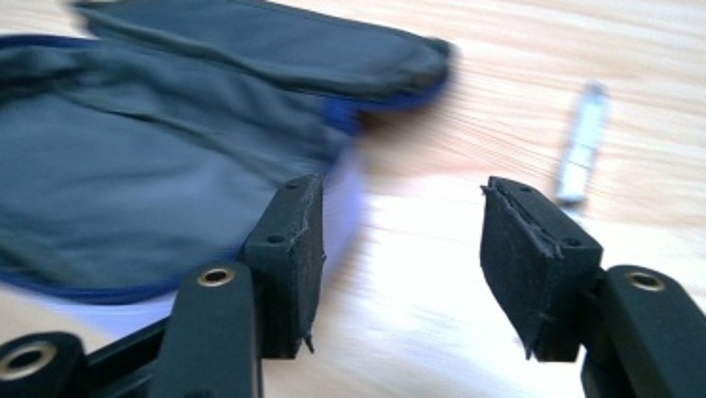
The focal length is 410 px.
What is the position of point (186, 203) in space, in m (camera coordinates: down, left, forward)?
(0.002, 0.074, 0.186)

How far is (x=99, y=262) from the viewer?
17.4 cm

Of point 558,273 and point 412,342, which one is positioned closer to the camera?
point 558,273

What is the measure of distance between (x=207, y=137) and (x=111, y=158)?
0.048 metres

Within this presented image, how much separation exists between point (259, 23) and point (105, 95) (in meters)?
0.094

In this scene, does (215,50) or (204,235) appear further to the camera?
(215,50)

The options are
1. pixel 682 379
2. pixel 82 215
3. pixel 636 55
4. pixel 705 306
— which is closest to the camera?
pixel 682 379

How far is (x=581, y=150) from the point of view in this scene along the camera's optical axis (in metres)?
0.195

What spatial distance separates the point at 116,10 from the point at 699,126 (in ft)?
1.060

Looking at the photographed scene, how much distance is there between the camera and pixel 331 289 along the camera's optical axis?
0.537 feet

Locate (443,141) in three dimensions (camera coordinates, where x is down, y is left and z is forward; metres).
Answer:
(-0.029, -0.046, 0.206)

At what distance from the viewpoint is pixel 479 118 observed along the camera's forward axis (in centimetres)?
21.3

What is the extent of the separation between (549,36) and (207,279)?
261mm

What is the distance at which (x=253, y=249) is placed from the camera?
7.5 centimetres

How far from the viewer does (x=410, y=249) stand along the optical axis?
17.1cm

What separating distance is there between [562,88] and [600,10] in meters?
0.092

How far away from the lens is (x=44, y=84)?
23.4cm

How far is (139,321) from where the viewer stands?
15.8cm

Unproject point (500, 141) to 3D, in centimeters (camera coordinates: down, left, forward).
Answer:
(-2.9, -7.4, 20.3)

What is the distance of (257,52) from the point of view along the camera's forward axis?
21.0cm

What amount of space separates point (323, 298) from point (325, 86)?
8.9 cm

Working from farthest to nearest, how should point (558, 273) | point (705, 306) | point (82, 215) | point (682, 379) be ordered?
point (82, 215), point (705, 306), point (558, 273), point (682, 379)

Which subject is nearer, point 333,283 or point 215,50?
point 333,283
